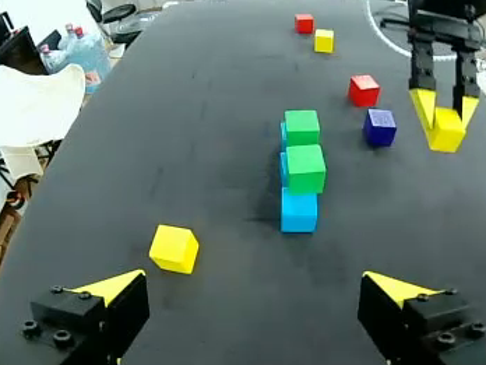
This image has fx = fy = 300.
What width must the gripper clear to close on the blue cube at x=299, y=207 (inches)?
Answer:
1.2 in
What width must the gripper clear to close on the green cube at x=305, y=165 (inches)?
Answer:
1.2 in
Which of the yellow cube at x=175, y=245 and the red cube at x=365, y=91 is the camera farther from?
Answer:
The red cube
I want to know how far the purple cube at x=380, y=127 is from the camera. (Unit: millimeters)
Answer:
304 mm
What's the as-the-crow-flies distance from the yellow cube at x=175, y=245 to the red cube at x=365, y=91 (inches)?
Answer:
11.5 in
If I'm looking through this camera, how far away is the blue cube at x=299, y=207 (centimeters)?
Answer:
24.6 cm
